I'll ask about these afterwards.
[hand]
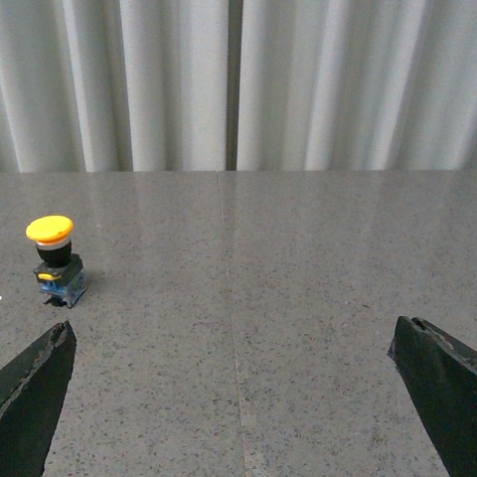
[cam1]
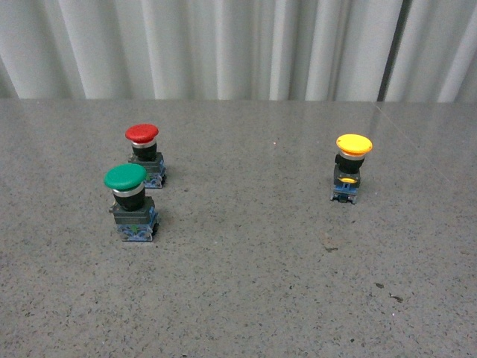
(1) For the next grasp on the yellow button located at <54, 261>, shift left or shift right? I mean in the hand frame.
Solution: left
